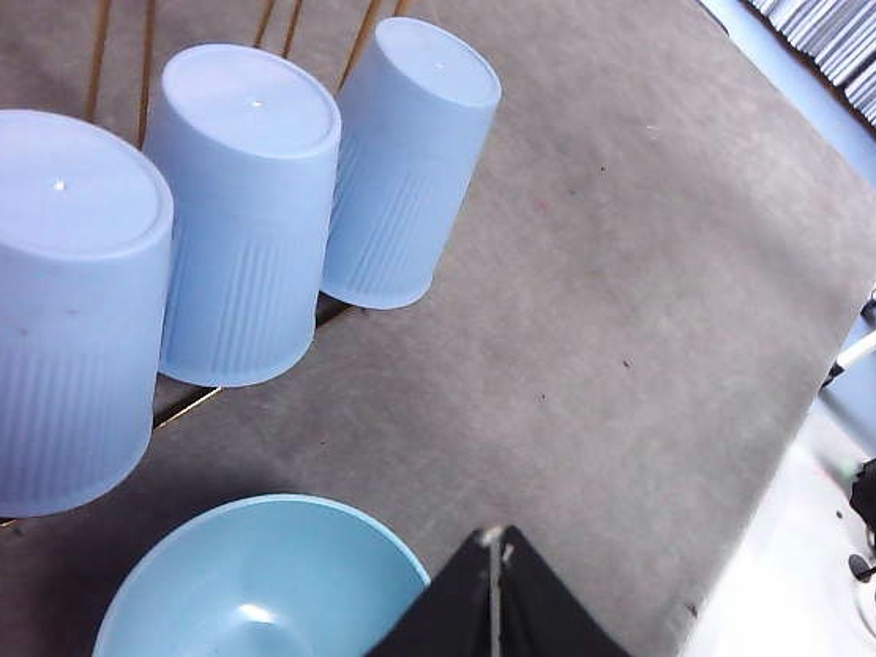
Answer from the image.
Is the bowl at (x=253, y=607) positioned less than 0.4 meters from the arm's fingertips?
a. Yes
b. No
a.
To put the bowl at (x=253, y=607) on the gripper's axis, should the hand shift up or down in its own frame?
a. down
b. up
a.
